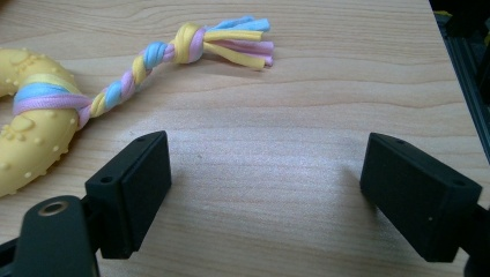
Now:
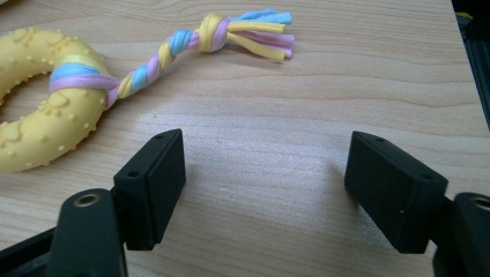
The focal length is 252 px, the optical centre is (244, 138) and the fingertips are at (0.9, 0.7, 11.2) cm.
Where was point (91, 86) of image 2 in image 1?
[59, 106]
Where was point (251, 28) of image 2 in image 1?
[228, 37]
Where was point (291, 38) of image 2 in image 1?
[270, 45]
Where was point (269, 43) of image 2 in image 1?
[248, 51]
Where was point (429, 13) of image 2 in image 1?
[408, 13]
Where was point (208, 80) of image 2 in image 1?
[187, 92]
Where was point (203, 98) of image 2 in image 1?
[183, 112]
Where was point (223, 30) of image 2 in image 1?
[199, 40]
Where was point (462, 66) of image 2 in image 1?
[445, 64]
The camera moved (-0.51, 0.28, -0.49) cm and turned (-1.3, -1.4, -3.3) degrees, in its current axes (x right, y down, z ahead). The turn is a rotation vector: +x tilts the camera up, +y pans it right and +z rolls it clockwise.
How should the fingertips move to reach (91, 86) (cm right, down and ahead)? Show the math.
In image 1: (59, 106)
Lens distortion: small
Corrected for the turn = (59, 106) rotated by (1.3, 1.4, 3.3) degrees = (70, 90)
Shift in x = 70 - 91 = -21 px
Pixels from centre = 70 - 244 = -174 px
Depth = (focal length * move right - pixels from centre * move ahead) / shift = (252 * (-0.51) - (-174) * (-0.49)) / (-21) = (-128.52 - 85.26) / (-21) = -213.78 / (-21) = 10.2 cm
Right of the camera = (x - centre x) * depth / focal length = (91 - 244) * 10.2 / 252 = -6.2 cm
Down from the camera = (y - centre y) * depth / focal length = (86 - 138) * 10.2 / 252 = -2.1 cm
From the fingertips = (right, down, depth) - fingertips = (-6.2, -2.1, 10.2) - (0.9, 0.7, 11.2) = (-7.1, -2.8, -1.0) cm
If I closed now, would that point be between the fingertips? no
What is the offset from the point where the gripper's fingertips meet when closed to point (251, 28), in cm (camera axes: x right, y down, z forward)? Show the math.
In image 1: (228, 37)
Lens distortion: small
Corrected for the turn = (228, 37) rotated by (1.3, 1.4, 3.3) degrees = (240, 30)
Shift in x = 240 - 251 = -11 px
Pixels from centre = 240 - 244 = -4 px
Depth = (focal length * move right - pixels from centre * move ahead) / shift = (252 * (-0.51) - (-4) * (-0.49)) / (-11) = (-128.52 - 1.96) / (-11) = -130.48 / (-11) = 11.9 cm
Right of the camera = (x - centre x) * depth / focal length = (251 - 244) * 11.9 / 252 = 0.3 cm
Down from the camera = (y - centre y) * depth / focal length = (28 - 138) * 11.9 / 252 = -5.2 cm
From the fingertips = (right, down, depth) - fingertips = (0.3, -5.2, 11.9) - (0.9, 0.7, 11.2) = (-0.6, -5.9, 0.7) cm
If I closed now, would that point be between the fingertips? no
